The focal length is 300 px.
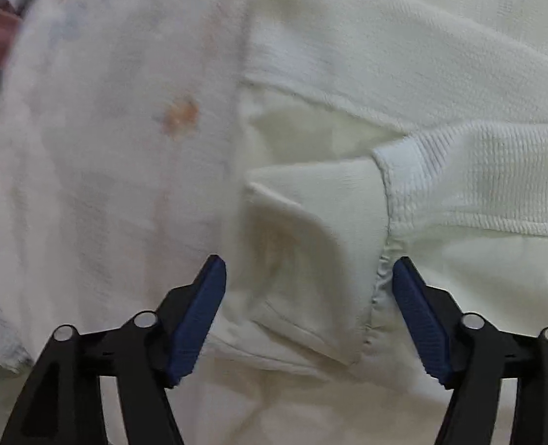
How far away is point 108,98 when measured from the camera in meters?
0.22

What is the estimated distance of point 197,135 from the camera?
17.7 cm

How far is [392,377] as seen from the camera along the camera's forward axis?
0.422 ft

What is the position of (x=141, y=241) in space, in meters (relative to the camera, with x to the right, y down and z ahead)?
(-0.096, 0.016, 0.203)

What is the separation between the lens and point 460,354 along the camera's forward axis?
64 millimetres

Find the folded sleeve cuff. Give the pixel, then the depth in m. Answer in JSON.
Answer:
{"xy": [323, 221], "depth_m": 0.115}

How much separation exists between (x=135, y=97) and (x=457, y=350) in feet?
0.81

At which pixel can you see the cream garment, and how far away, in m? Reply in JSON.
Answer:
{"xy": [456, 64], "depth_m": 0.111}

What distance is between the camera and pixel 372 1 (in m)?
0.12

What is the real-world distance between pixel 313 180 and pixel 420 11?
109 millimetres

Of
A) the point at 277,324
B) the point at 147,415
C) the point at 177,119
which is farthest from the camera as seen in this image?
the point at 177,119

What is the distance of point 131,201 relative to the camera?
20.5 centimetres

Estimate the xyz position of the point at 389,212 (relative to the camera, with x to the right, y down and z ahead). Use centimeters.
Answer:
(4.5, -0.3, 11.2)

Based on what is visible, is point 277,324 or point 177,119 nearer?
point 277,324

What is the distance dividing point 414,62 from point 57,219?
13.47 inches

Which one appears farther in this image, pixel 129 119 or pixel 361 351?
pixel 129 119

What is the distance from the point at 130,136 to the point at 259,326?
163 millimetres

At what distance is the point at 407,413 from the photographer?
0.13 metres

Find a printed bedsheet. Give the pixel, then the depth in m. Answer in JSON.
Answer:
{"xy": [112, 113], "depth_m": 0.214}

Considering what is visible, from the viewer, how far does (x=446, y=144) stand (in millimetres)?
108
